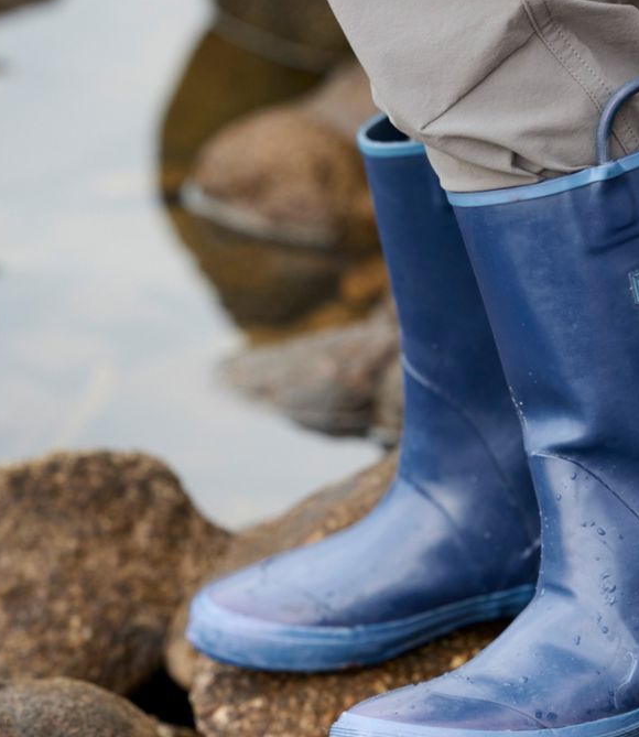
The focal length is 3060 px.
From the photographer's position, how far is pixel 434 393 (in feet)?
11.7

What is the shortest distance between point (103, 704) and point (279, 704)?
0.84 ft

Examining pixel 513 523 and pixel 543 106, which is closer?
pixel 543 106

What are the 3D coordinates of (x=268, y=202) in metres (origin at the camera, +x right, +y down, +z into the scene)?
(-0.15, -0.49, 8.92)

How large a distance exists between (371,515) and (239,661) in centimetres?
25

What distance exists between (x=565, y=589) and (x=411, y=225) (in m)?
0.60

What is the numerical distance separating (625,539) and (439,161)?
410 millimetres

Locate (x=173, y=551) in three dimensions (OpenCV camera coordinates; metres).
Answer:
(-0.23, 0.29, 4.83)

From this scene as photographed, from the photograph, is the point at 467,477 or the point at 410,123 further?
the point at 467,477

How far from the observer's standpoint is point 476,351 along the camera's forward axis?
354 cm

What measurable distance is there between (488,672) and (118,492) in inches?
76.1

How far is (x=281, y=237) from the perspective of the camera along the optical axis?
8.81 meters

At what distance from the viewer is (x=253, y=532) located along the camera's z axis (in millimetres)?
4619

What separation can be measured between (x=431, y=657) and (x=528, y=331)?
2.79 ft

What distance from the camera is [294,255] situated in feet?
28.3

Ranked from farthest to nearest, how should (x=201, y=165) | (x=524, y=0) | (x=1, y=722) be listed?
(x=201, y=165) → (x=1, y=722) → (x=524, y=0)

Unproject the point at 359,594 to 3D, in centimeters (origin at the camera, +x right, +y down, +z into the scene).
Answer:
(5, 26, 353)

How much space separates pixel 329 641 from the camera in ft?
11.7

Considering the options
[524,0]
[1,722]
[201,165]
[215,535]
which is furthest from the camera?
[201,165]

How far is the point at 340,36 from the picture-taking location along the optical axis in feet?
36.1

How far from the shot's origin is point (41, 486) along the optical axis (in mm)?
4688

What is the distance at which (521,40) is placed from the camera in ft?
8.99

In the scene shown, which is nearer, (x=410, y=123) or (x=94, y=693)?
(x=410, y=123)
